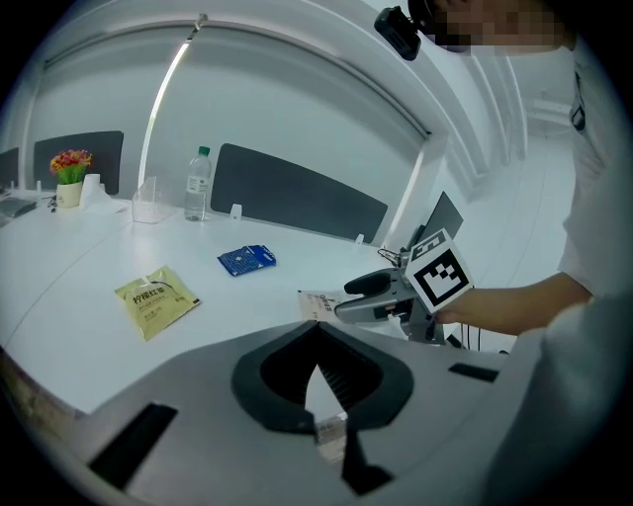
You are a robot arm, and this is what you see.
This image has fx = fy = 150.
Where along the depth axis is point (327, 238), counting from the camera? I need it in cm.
Close to 65.8 cm.

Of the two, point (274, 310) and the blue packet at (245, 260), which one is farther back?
the blue packet at (245, 260)

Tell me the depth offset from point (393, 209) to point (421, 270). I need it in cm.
Something like -97.2 cm.

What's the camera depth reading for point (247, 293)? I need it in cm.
About 22.7 cm.

